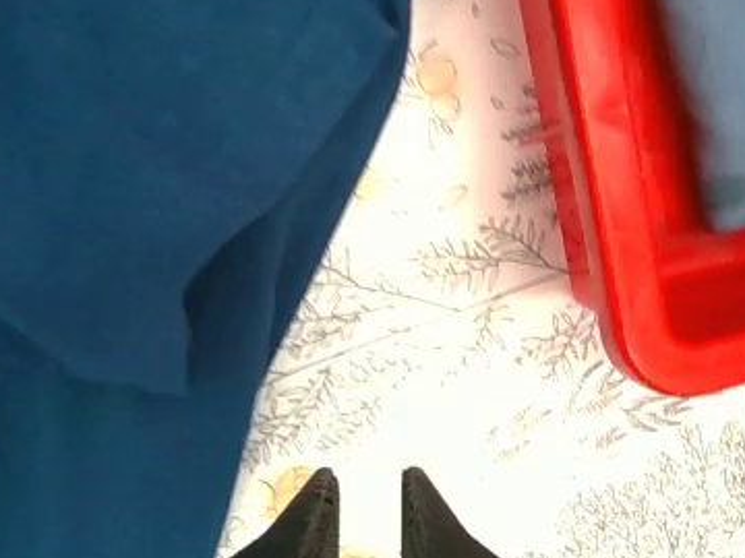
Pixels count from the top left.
How far ahead along the tool axis is the navy cloth located at x=46, y=127 from the TCP? Roughly 128 millimeters.
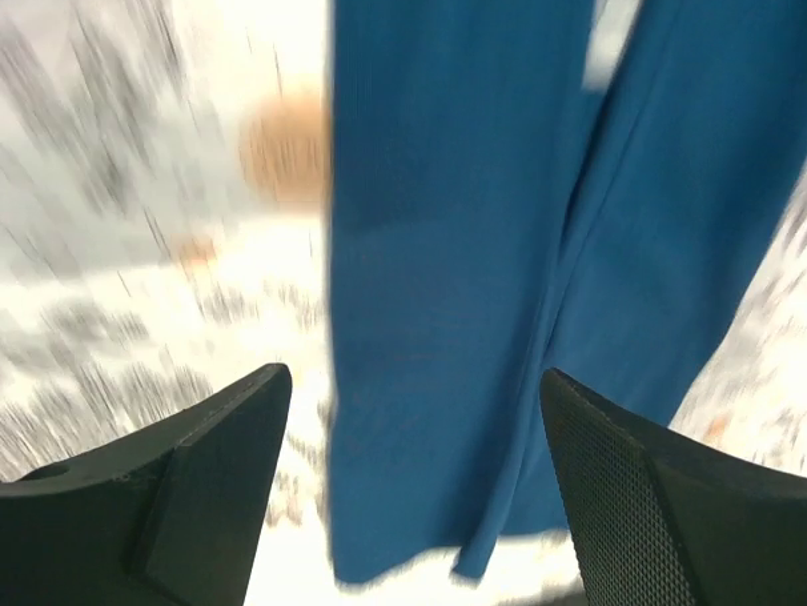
How far ahead along the tool axis is the navy cloth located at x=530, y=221 from the TCP? Roughly 82 millimeters.
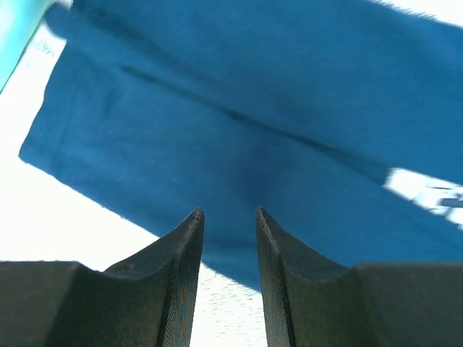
How far ahead along the tool axis is the navy cloth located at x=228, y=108 from the TCP? Roughly 84 millimeters.
